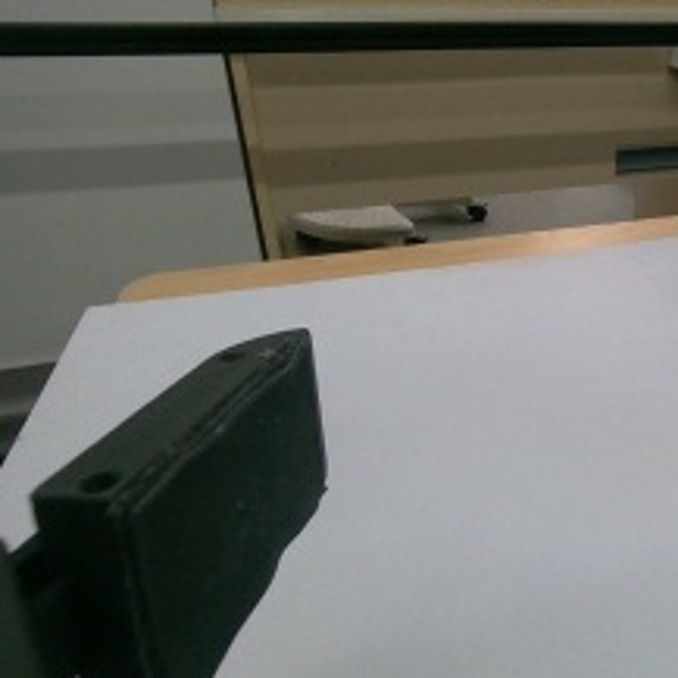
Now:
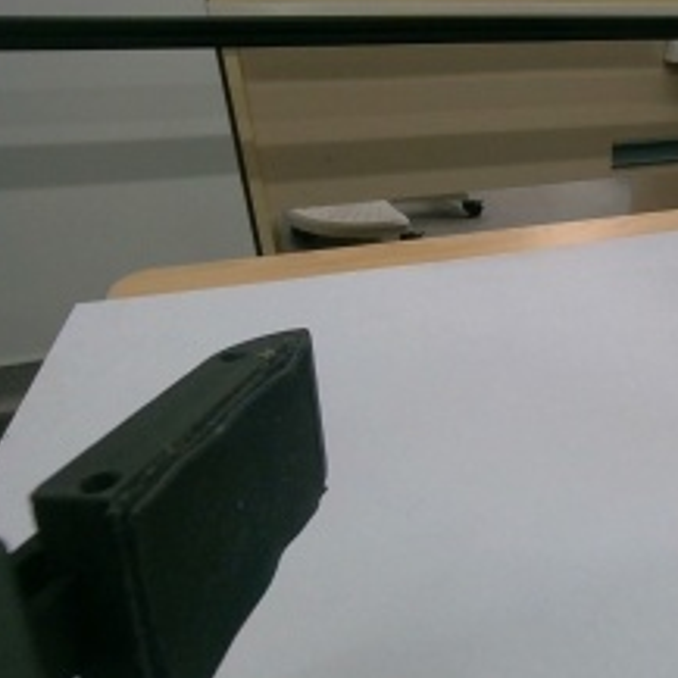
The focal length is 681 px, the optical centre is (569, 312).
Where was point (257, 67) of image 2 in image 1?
[264, 73]
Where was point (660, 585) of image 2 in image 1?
[664, 587]
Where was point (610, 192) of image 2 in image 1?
[614, 197]
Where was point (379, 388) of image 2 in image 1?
[386, 392]
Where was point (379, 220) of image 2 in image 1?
[383, 224]
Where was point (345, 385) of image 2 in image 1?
[352, 389]
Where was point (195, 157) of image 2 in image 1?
[201, 162]
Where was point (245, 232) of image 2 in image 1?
[251, 237]
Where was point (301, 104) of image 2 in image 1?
[307, 109]
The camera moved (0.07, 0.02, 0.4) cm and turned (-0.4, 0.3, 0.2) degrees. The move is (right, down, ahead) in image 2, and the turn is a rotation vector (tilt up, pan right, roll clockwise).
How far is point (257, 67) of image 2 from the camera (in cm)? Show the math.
Match in image 1: (264, 73)
Lens distortion: small
Corrected for the turn = (264, 73) rotated by (0.4, -0.3, -0.2) degrees = (258, 68)
Disparity in x = 258 - 257 = 1 px, too small to triangulate
Depth by eye: about 124.3 cm
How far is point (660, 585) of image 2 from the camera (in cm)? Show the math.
Match in image 1: (664, 587)
Lens distortion: small
Corrected for the turn = (664, 587) rotated by (0.4, -0.3, -0.2) degrees = (661, 581)
Disparity in y = 581 - 585 = -4 px, too small to triangulate
Depth by eye: about 21.9 cm
